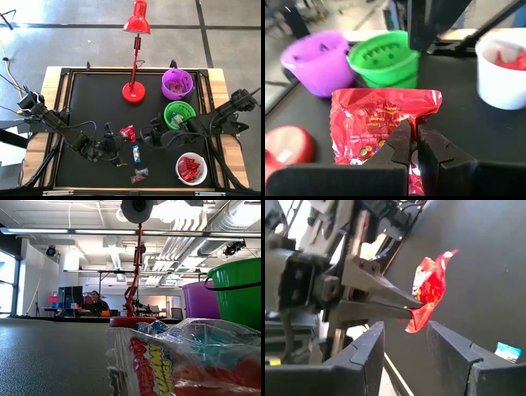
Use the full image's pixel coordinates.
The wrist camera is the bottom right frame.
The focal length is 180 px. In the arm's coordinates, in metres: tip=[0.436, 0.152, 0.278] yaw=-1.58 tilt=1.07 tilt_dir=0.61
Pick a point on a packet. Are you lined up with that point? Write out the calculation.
Packet: pixel (430, 289)
Going straight down, the gripper lands at: (523, 360)
Gap right in the image: about -0.005 m
Gap up in the image: about 0.043 m
Image right, in the arm's axes = (cos(yaw), sin(yaw)) = (cos(-1.58), sin(-1.58)) = (-0.009, -1.000)
Image up, in the arm's axes = (-sin(yaw), cos(yaw)) = (1.000, -0.009)
Move = gap right * image right + gap up * image up = -0.005 * (-0.009, -1.000) + 0.043 * (1.000, -0.009) = (0.043, 0.005) m
New position = tip + move = (0.436, 0.152) + (0.043, 0.005) = (0.479, 0.157) m
Length of the move = sqrt(0.043^2 + 0.005^2) = 0.043 m
Lined up (within 0.02 m)? 0.043 >= 0.02, so no
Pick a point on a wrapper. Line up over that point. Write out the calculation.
Wrapper: pixel (416, 315)
Going straight down, the gripper lands at: (523, 360)
Gap right in the image: about -0.021 m
Gap up in the image: about 0.023 m
Image right, in the arm's axes = (cos(yaw), sin(yaw)) = (cos(-1.58), sin(-1.58)) = (-0.009, -1.000)
Image up, in the arm's axes = (-sin(yaw), cos(yaw)) = (1.000, -0.009)
Move = gap right * image right + gap up * image up = -0.021 * (-0.009, -1.000) + 0.023 * (1.000, -0.009) = (0.023, 0.021) m
New position = tip + move = (0.436, 0.152) + (0.023, 0.021) = (0.459, 0.173) m
Length of the move = sqrt(0.023^2 + 0.021^2) = 0.031 m
Lined up already (within 0.02 m)? 0.031 >= 0.02, so no
